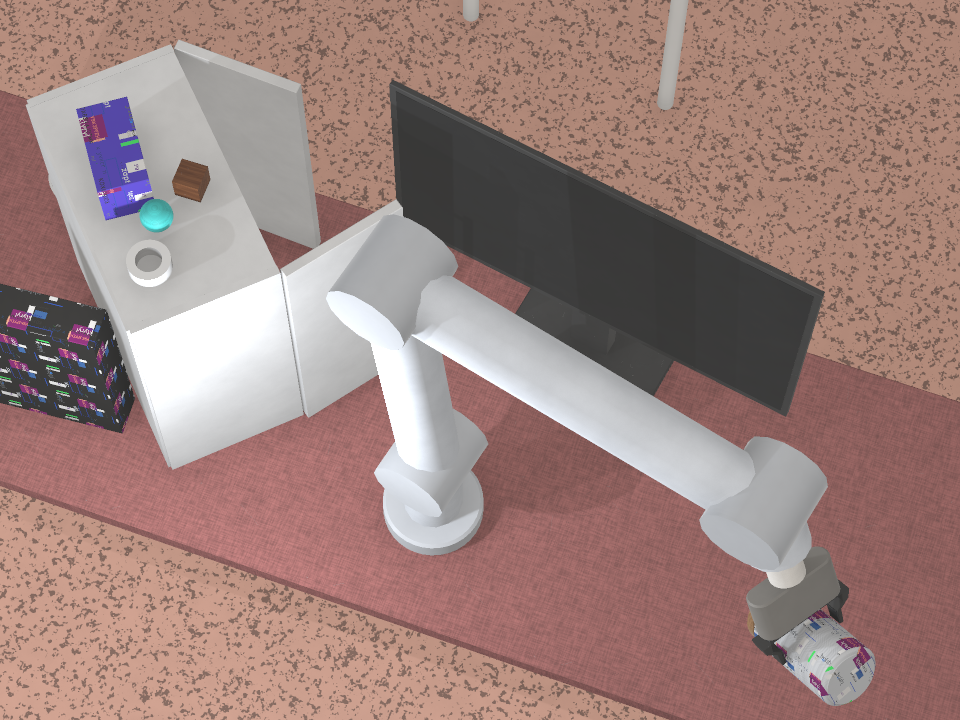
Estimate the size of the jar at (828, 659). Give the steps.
True size ≈ 10.4 cm
Endpoints: (794, 629), (863, 690)
Apparent size = √((863 - 794)² + (690 - 629)²) = 92 px
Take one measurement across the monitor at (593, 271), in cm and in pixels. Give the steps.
True size ≈ 57.5 cm
Endpoints: (395, 174), (799, 373)
Apparent size = √((799 - 395)² + (373 - 174)²) = 450 px
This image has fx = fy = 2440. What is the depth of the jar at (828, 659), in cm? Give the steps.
Depth = focal length × true size / apparent size = 2440 × 10.4 / 92 = 275.8 cm
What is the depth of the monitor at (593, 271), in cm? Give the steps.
Depth = focal length × true size / apparent size = 2440 × 57.5 / 450 = 311.8 cm
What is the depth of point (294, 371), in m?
3.126
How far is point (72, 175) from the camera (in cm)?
292.1
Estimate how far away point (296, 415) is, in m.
3.251
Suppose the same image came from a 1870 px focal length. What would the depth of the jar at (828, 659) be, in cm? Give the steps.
Depth = focal length × true size / apparent size = 1870 × 10.4 / 92 = 211.4 cm
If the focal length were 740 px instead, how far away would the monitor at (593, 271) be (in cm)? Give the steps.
Depth = focal length × true size / apparent size = 740 × 57.5 / 450 = 94.6 cm
